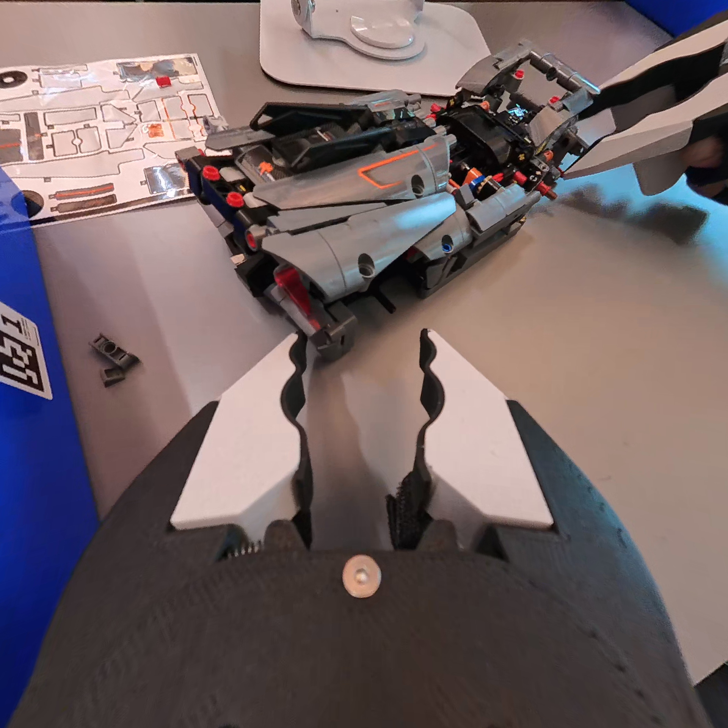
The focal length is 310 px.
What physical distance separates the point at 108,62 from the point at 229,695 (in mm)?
391

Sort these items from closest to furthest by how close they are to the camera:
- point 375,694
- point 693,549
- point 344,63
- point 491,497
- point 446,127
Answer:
point 375,694, point 491,497, point 693,549, point 446,127, point 344,63

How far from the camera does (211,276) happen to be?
182 mm

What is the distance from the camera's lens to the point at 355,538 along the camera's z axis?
5.53 inches

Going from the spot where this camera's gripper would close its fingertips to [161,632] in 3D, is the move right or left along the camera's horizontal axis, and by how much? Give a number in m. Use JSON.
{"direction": "left", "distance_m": 0.029}

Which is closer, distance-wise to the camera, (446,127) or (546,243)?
(446,127)

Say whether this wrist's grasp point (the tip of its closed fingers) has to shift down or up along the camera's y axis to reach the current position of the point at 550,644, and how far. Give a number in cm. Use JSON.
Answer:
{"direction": "down", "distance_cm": 5.4}

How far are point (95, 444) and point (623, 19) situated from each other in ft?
2.343

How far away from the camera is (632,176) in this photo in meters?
0.270

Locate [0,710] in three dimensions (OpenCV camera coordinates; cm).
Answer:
(-8.2, 7.8, 6.9)

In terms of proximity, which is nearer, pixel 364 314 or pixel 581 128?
pixel 364 314

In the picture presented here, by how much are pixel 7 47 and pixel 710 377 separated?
0.559m

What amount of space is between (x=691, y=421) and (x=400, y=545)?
0.193 metres

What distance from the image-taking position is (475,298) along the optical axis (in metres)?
0.200

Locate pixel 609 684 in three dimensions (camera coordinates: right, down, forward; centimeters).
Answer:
(3.1, 4.1, 3.9)

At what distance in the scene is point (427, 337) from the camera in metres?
0.124

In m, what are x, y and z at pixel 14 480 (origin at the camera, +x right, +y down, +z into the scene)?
(-0.110, 0.037, 0.096)

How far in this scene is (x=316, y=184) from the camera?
4.91 inches

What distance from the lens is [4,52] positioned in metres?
0.231

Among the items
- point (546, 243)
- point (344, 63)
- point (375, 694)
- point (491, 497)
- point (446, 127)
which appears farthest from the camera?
point (344, 63)

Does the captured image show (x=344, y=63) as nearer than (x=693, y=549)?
No

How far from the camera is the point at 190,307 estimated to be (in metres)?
0.173

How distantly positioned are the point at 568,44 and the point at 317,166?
0.439 metres

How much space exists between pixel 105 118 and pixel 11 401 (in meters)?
0.226

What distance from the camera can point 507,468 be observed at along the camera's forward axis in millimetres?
71

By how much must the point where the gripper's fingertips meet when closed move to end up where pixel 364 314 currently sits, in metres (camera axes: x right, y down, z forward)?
(0.000, -0.014, 0.034)

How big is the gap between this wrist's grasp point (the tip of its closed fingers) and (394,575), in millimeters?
114
